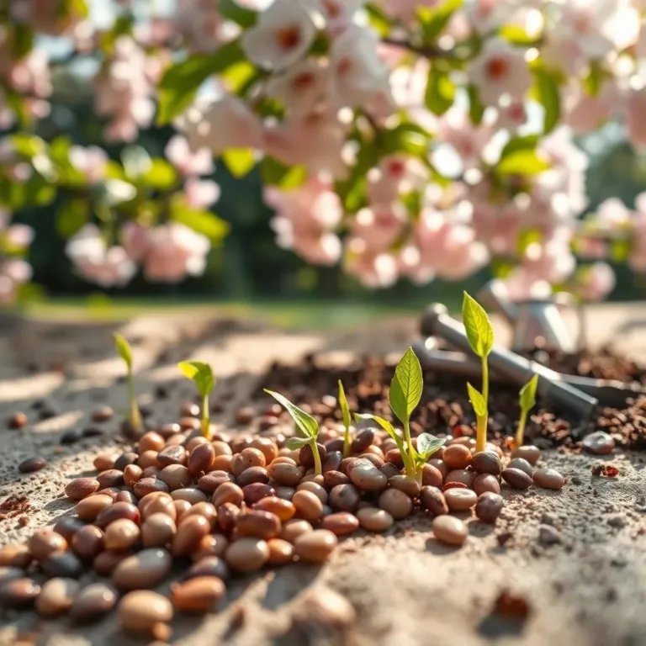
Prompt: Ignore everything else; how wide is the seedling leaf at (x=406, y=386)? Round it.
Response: My estimate is 1 centimeter.

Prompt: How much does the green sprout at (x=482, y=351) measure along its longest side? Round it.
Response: Around 5 centimeters long.

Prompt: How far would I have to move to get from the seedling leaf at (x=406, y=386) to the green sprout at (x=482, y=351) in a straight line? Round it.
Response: Best guess: 4 centimeters.

